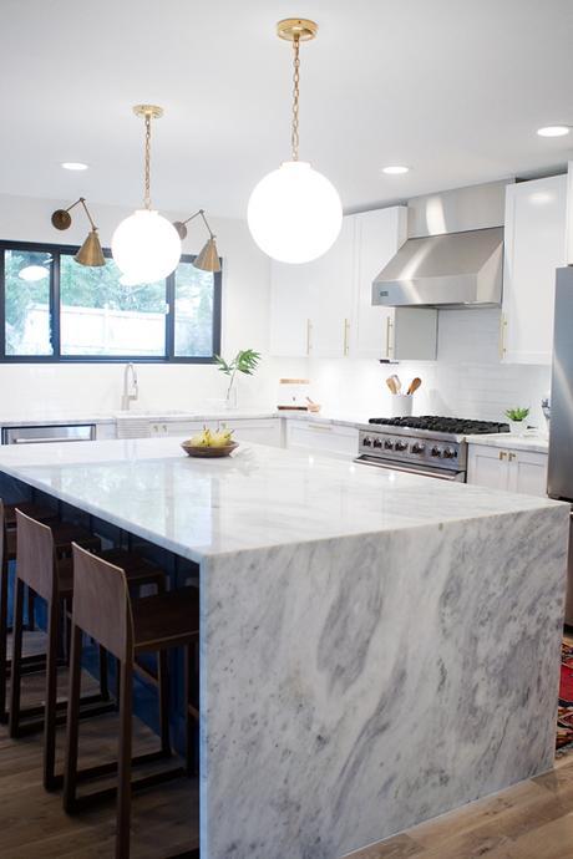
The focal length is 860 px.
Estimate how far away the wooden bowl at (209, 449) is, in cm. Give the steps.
Edge pixels: (181, 447), (237, 447)
True span ≈ 24.4 cm
Span in pixels = 237 - 181 = 56 px
Depth = focal length × true span / span in pixels = 860 × 24.4 / 56 = 374.7 cm
